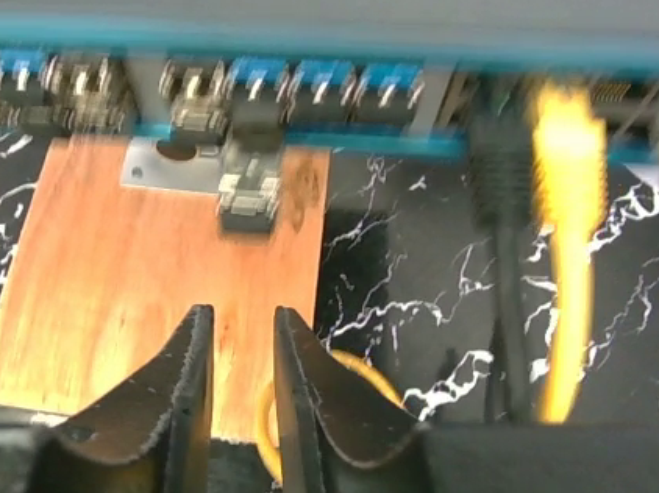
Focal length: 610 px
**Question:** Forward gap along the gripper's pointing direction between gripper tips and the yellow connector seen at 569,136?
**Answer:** 18 mm.

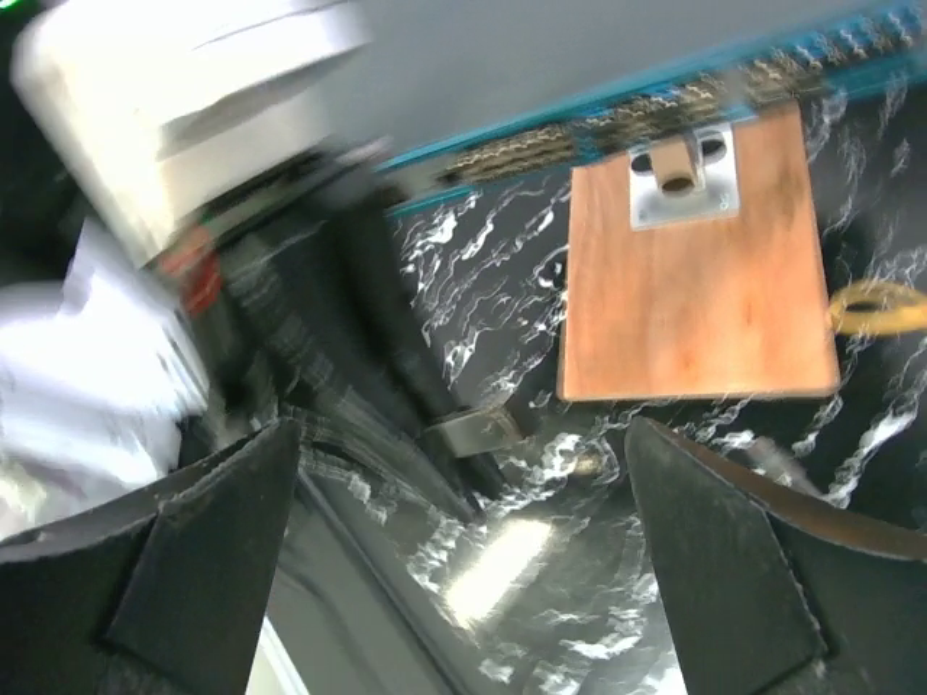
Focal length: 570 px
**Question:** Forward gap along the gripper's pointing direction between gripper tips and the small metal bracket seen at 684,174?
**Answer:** 348 mm.

